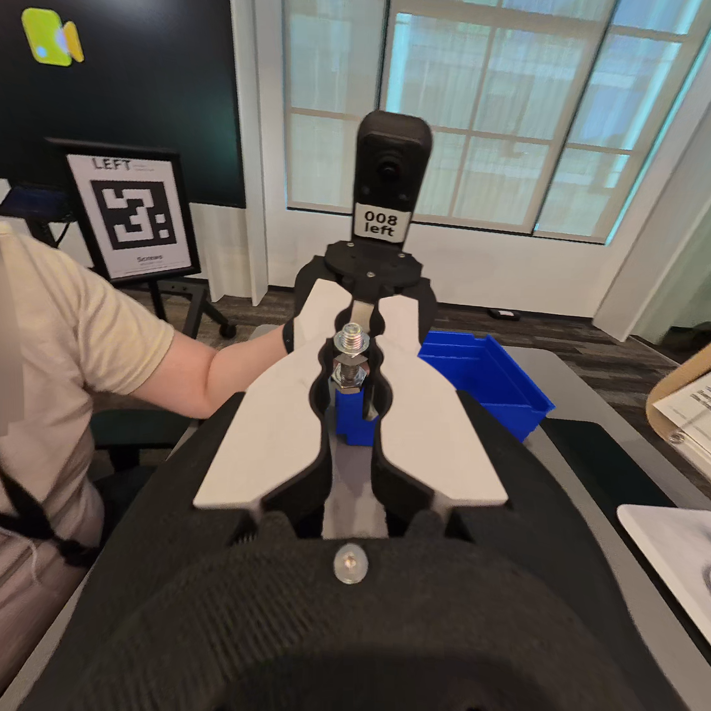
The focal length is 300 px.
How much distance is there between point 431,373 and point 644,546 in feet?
1.492

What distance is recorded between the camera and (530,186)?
2572 mm

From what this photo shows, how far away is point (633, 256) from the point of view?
8.933ft

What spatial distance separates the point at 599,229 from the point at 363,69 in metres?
2.427

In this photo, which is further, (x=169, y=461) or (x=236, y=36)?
(x=236, y=36)

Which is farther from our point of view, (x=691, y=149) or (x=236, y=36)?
(x=691, y=149)

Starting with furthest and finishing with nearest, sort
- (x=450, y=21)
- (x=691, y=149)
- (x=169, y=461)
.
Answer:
(x=691, y=149) > (x=450, y=21) > (x=169, y=461)

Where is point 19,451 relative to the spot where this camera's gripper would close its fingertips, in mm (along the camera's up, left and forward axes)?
(-100, 326, 145)

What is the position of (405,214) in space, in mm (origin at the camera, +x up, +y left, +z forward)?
(99, -35, 209)

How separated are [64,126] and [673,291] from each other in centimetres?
420.9

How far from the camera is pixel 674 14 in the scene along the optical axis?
6.735ft

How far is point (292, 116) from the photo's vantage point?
234.6 centimetres

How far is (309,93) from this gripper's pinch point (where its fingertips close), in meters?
2.935

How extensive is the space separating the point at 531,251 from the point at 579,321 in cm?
99.3

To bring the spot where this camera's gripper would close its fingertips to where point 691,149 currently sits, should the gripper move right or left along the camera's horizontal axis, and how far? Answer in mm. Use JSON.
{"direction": "right", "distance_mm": 2620}

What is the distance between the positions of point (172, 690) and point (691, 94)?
12.693ft

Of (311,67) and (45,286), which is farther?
(311,67)

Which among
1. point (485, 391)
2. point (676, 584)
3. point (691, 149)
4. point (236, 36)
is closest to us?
point (676, 584)

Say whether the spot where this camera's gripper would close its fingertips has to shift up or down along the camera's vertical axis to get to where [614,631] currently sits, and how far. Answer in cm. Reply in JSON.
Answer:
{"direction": "down", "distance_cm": 4.9}

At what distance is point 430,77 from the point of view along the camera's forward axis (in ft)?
7.323

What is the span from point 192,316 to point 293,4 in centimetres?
230.6

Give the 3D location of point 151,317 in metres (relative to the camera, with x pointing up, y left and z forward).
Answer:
(0.050, 0.265, 0.388)

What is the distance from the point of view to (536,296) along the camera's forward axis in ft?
9.734

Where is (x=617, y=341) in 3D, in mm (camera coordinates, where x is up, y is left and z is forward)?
(134, -2457, 2801)

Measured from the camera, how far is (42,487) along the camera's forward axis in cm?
30.8

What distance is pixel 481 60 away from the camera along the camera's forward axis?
218.5cm

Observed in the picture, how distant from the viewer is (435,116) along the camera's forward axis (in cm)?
234.6
